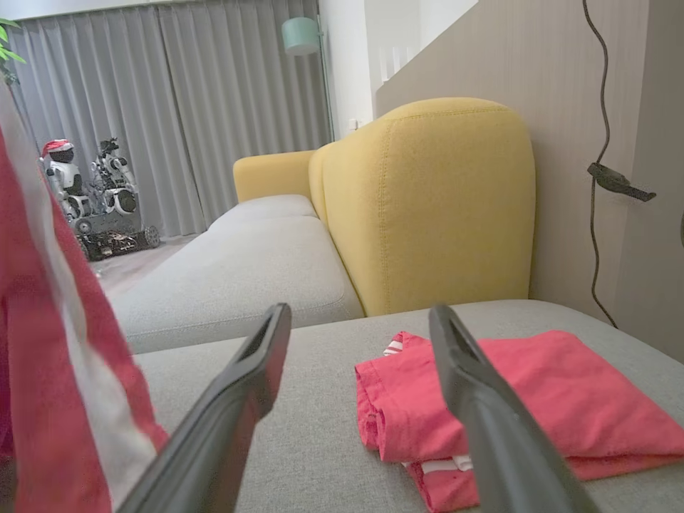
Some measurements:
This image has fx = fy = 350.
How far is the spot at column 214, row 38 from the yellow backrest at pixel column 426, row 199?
11.9 feet
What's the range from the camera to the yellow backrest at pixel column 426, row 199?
1.9 feet
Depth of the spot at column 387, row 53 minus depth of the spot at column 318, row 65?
-5.9 feet
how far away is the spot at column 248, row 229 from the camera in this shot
4.6 feet
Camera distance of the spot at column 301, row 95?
11.8 feet
